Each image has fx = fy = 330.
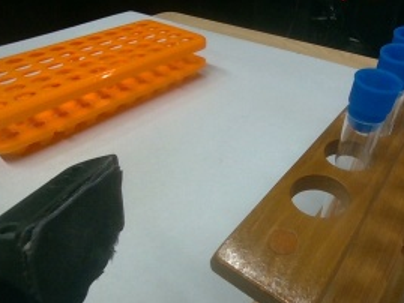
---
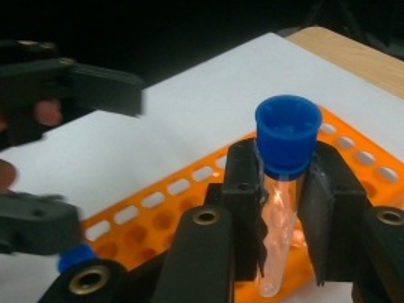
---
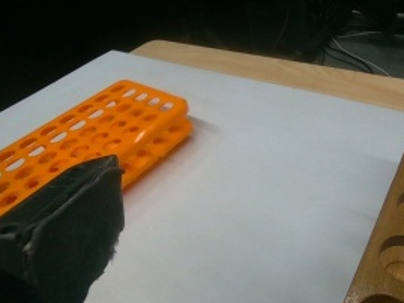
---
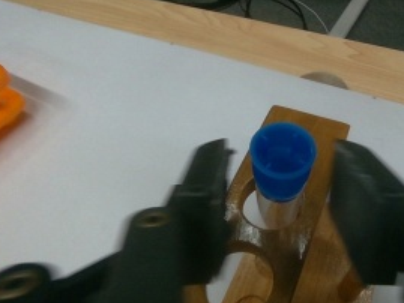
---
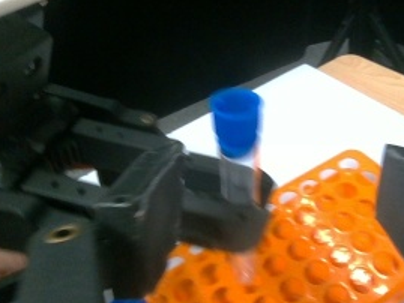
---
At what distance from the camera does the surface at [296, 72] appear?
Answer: 0.511m.
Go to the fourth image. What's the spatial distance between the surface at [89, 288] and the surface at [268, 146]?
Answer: 0.046m.
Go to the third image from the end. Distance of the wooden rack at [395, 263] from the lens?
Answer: 0.137m.
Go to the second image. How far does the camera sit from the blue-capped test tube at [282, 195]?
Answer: 0.079m.
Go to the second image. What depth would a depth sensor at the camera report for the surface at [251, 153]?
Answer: 0.081m.
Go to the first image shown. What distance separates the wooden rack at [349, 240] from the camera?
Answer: 0.103m.
